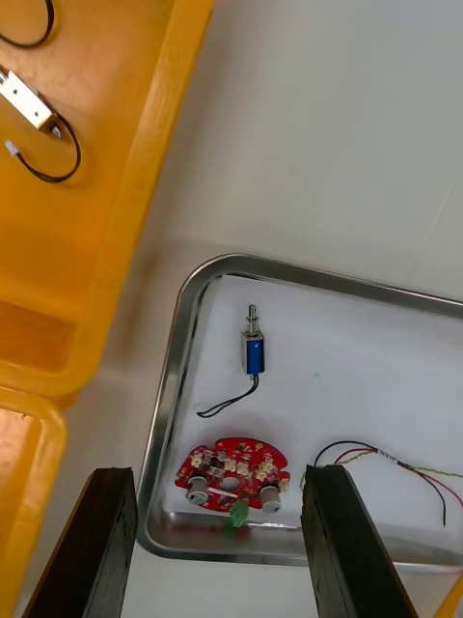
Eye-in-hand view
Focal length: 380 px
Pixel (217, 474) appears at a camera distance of 30.9 centimeters.
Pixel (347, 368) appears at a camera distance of 30.6 centimeters.
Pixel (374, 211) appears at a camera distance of 27.5 centimeters.
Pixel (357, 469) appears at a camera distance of 34.1 centimeters.
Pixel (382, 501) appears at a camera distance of 35.6 centimeters.
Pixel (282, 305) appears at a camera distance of 28.3 centimeters.
